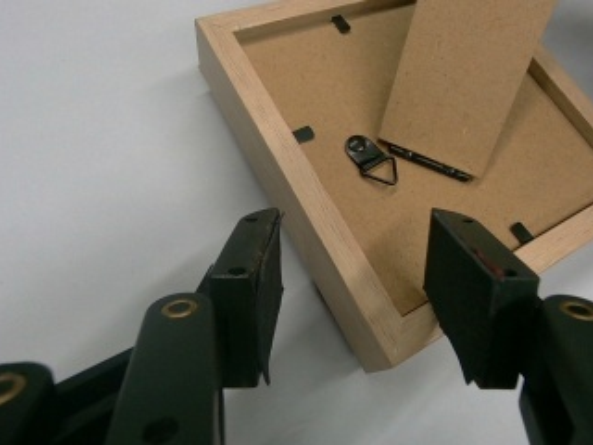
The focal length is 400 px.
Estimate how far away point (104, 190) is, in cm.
13.2
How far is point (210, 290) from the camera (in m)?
0.07
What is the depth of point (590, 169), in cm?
14.9
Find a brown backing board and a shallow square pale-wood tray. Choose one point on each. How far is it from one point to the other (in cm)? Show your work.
Brown backing board: pixel (473, 38), depth ≈ 12.8 cm
Shallow square pale-wood tray: pixel (295, 75), depth ≈ 13.7 cm
Difference in the image plane ≈ 5.8 cm
Depth difference = 13.7 - 12.8 = 0.9 cm
Distance = sqrt(difference in the image plane^2 + depth difference^2) = sqrt(5.8^2 + 0.9^2) = 5.9 cm
